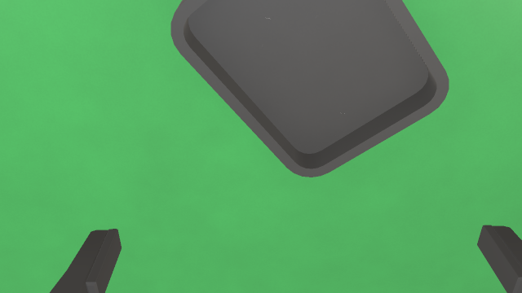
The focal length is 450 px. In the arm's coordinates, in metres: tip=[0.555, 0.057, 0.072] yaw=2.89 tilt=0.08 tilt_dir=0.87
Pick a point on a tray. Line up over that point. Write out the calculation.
Tray: at (314, 72)
Going straight down, the gripper lands at: (288, 55)
Error right in the image ≈ 0.012 m
Error up in the image ≈ -0.008 m
Image right, in the arm's axes = (cos(yaw), sin(yaw)) = (cos(2.89), sin(2.89)) = (-0.969, 0.249)
Image up, in the arm's axes = (-sin(yaw), cos(yaw)) = (-0.249, -0.969)
Move = error right × image right + error up × image up = 0.012 × (-0.969, 0.249) + (-0.008) × (-0.249, -0.969) = (-0.010, 0.011) m
New position = tip + move = (0.555, 0.057) + (-0.010, 0.011) = (0.545, 0.068) m
Distance to move = √((-0.010)² + 0.011²) = 0.015 m
Already lined up (within 0.02 m)? 0.015 < 0.02, so yes
